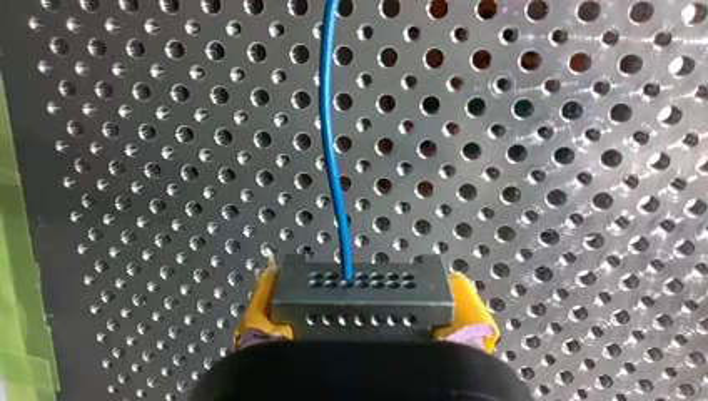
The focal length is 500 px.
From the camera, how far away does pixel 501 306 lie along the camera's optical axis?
0.866ft

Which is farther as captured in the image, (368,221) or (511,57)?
(368,221)

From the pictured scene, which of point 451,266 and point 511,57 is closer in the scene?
point 511,57

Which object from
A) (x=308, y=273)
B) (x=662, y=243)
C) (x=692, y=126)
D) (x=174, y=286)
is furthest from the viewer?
(x=174, y=286)

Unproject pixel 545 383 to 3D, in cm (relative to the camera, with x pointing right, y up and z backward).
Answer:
(10.2, -9.1, -27.4)

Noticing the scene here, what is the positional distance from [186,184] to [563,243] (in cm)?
19.2

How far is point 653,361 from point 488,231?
11.1 centimetres

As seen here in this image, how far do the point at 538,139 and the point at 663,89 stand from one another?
0.05 meters

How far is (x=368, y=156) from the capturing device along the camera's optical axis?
241mm

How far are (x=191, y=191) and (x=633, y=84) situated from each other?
0.700ft

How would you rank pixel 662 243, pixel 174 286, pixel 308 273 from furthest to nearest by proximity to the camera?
pixel 174 286 > pixel 662 243 > pixel 308 273

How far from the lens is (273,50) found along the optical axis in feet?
0.75

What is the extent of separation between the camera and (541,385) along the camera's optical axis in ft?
0.90

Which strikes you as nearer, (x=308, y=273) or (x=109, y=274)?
(x=308, y=273)

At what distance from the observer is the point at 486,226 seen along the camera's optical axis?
0.805 ft

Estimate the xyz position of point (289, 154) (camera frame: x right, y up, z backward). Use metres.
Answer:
(-0.033, 0.030, -0.247)

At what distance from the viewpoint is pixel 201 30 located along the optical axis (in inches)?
9.11

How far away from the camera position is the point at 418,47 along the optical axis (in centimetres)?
21.9

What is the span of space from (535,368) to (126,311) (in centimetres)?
23.8

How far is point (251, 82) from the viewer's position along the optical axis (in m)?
0.24

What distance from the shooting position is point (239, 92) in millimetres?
239

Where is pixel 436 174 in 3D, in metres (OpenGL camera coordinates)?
(0.038, 0.019, -0.240)
